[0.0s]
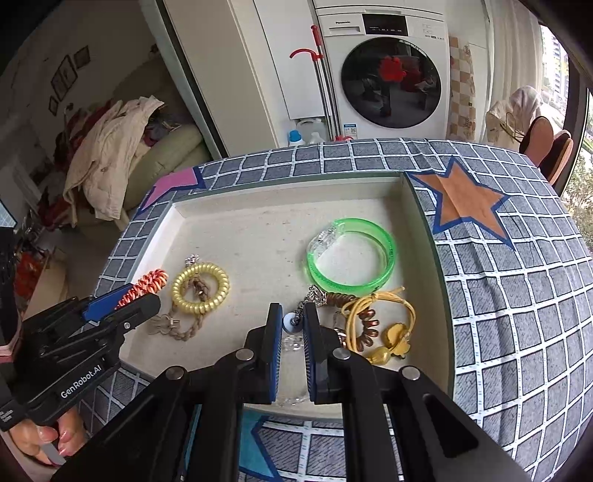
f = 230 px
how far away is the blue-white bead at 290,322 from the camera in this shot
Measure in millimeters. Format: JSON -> {"estimate_mm": 135}
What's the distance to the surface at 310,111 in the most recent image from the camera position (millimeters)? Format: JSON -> {"estimate_mm": 1038}
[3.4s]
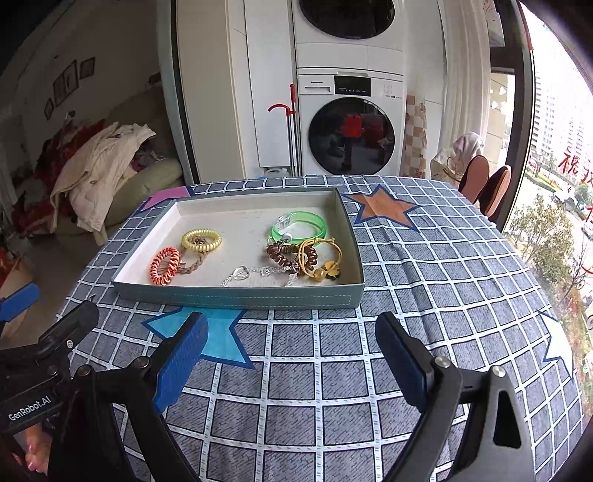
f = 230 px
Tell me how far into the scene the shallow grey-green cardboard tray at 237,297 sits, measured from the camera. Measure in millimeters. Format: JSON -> {"estimate_mm": 209}
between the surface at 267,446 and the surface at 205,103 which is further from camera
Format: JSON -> {"estimate": "surface at 205,103"}
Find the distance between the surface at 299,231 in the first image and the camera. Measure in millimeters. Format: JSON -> {"estimate_mm": 226}
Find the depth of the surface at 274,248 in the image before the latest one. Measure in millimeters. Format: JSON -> {"estimate_mm": 221}
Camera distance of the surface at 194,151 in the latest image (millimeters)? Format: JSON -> {"estimate_mm": 1000}
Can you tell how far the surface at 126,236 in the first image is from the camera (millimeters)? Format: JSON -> {"estimate_mm": 324}
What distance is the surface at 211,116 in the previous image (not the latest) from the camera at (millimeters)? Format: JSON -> {"estimate_mm": 844}
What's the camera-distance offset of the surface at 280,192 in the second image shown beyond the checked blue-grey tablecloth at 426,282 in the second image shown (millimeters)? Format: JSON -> {"estimate_mm": 134}
